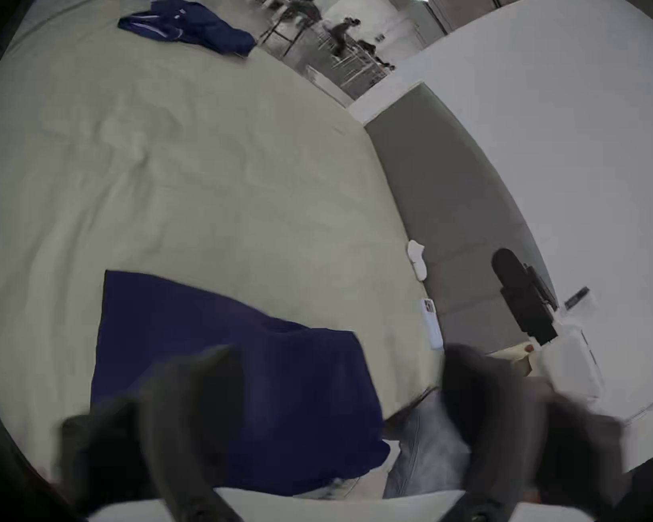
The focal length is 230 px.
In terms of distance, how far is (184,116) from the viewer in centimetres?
28.0

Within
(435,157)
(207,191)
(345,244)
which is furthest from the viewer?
(435,157)

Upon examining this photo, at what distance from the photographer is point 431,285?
2.245 feet

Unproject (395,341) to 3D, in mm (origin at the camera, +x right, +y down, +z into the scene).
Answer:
(145, 176, 457)

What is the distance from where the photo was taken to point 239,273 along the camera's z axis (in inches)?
10.75

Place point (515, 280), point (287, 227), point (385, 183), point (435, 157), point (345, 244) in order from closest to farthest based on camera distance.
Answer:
point (515, 280), point (287, 227), point (345, 244), point (435, 157), point (385, 183)

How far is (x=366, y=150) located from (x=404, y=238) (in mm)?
396

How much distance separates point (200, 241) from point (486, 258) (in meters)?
0.70

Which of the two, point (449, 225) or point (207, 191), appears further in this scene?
point (449, 225)

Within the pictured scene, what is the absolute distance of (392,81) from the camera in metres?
1.09

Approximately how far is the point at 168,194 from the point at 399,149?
0.88 m

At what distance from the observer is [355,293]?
0.42 meters

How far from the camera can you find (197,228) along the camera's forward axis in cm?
25.1

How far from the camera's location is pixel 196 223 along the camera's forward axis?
25.1 cm

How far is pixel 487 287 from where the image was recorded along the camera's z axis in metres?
0.55

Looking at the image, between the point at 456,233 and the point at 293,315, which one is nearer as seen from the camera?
the point at 293,315

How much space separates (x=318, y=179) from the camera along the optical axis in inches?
19.14

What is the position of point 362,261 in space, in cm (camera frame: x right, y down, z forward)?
(7.8, 0.2, 48.6)

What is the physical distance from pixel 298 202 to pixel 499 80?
1104 mm

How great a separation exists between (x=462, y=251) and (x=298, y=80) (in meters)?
0.85

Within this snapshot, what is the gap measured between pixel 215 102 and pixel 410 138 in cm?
76.3

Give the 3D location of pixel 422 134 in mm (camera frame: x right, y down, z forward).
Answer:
(379, -508, 768)

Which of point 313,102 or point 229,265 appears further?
point 313,102
